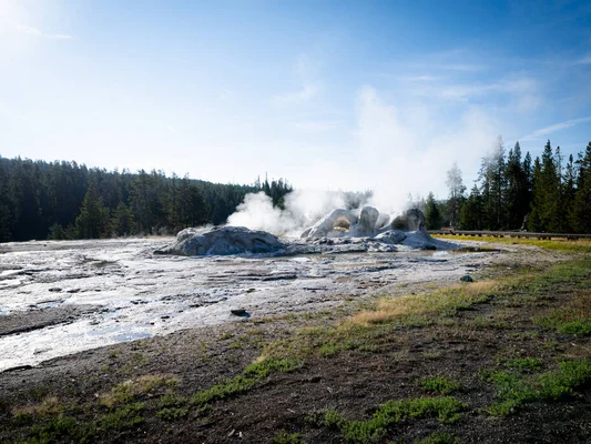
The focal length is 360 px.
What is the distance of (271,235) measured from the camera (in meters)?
38.5

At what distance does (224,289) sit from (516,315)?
12.8 m

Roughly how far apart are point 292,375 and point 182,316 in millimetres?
7302

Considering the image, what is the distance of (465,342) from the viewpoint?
863 cm

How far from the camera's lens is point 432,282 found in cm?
1746

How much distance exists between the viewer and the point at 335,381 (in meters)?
6.88

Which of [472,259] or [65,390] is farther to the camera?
[472,259]

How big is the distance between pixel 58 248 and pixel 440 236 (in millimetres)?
52125

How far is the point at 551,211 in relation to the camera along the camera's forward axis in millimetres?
46454

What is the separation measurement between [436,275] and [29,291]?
21541 millimetres

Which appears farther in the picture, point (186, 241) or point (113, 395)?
point (186, 241)

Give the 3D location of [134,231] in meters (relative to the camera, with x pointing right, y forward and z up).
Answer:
(-34.62, 77.13, -2.08)

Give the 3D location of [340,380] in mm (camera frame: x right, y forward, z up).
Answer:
(887, 6904, -3079)

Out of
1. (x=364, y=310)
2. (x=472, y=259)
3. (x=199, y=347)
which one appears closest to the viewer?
(x=199, y=347)

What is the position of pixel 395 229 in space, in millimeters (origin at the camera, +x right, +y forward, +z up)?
(12122, 42954, -903)

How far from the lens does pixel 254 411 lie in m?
5.90

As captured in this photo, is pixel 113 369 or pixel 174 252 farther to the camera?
pixel 174 252

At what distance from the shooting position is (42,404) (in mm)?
6305

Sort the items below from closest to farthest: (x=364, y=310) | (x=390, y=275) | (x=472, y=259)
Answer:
(x=364, y=310) → (x=390, y=275) → (x=472, y=259)

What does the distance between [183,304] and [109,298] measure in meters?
4.18

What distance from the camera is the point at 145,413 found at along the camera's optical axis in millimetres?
5972

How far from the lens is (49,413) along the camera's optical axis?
19.7 feet

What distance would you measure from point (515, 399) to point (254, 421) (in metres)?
4.21
